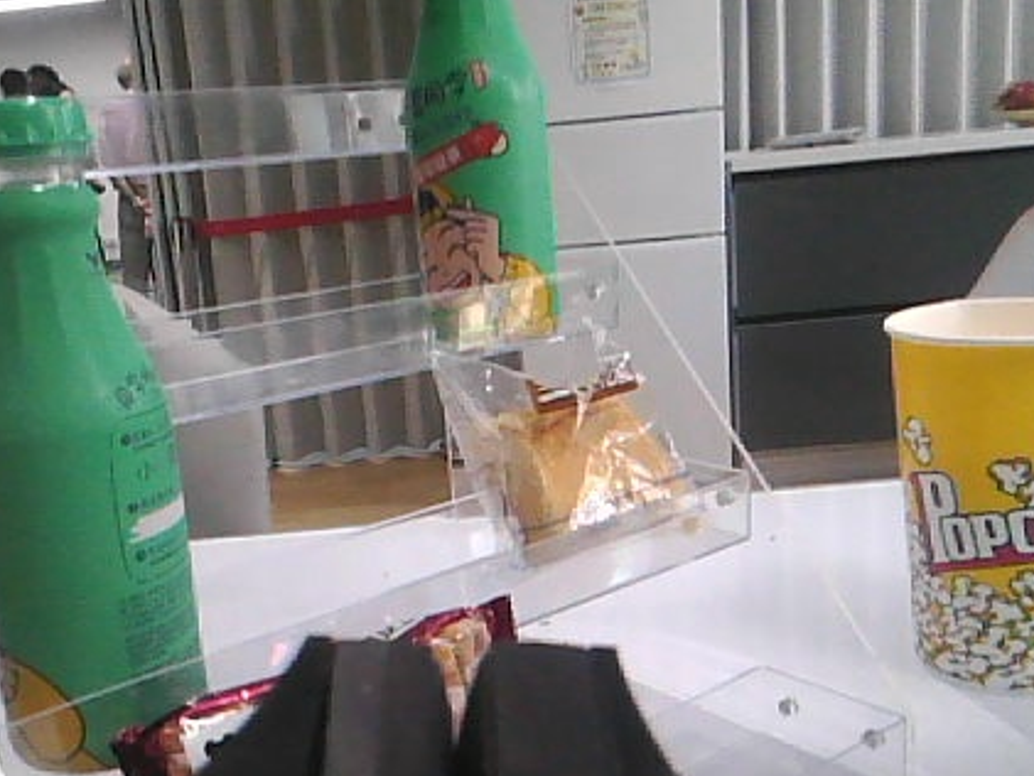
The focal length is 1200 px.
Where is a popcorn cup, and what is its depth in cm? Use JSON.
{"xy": [1015, 497], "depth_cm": 56.0}
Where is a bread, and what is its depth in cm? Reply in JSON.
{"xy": [571, 462], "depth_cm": 50.3}
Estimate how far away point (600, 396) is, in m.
0.51
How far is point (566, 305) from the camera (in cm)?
56.5
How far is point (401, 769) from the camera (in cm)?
9.5
